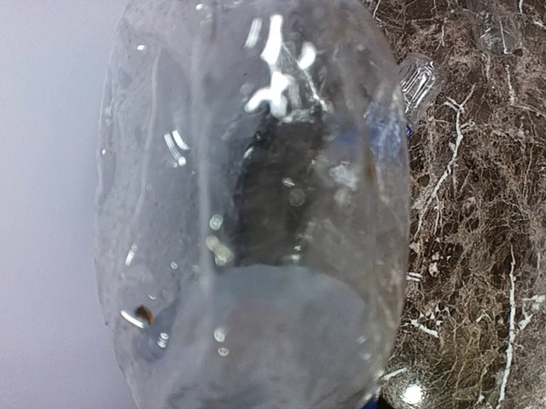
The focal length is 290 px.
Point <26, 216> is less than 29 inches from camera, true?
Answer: Yes
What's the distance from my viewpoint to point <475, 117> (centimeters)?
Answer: Somewhere near 30.0 centimeters.
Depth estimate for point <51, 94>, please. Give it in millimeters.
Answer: It's 325 millimeters away.
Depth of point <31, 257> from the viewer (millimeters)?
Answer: That's 336 millimeters.
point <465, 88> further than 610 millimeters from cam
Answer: No
